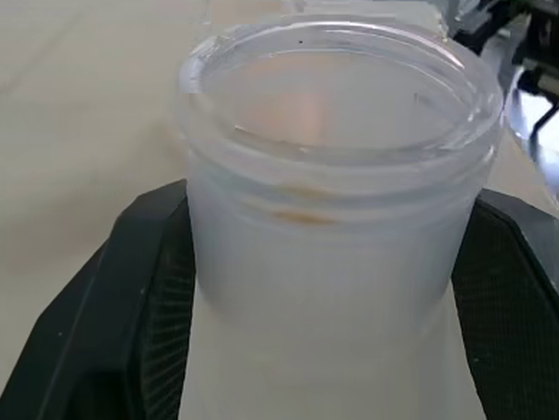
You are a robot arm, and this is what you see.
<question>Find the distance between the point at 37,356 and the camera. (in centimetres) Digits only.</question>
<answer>6.2</answer>
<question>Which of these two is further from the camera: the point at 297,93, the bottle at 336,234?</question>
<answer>point at 297,93</answer>
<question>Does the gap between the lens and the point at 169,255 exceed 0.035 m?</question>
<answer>Yes</answer>
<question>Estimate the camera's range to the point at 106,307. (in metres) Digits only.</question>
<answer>0.064</answer>
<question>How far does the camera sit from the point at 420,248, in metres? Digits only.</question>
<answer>0.080</answer>
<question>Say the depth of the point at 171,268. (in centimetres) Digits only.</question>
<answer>7.4</answer>
